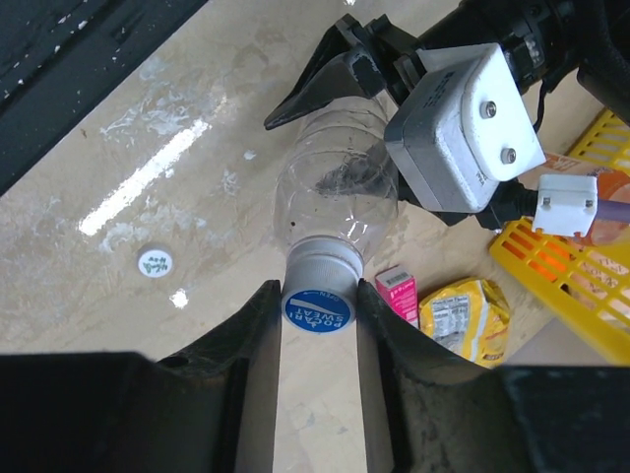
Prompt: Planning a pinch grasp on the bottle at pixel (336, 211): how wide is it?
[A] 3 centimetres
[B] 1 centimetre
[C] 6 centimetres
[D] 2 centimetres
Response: C

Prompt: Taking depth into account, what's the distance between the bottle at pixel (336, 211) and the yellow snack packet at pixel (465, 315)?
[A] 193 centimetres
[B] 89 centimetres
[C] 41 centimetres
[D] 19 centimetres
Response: C

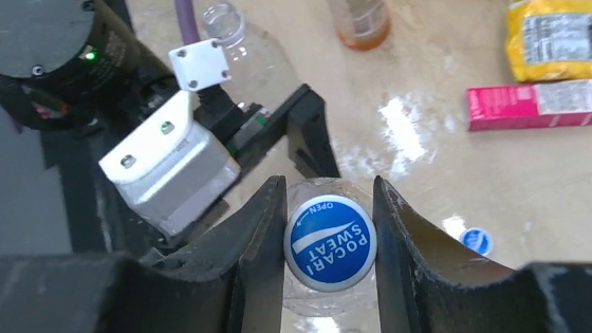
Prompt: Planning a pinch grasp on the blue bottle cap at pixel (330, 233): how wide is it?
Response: 3 centimetres

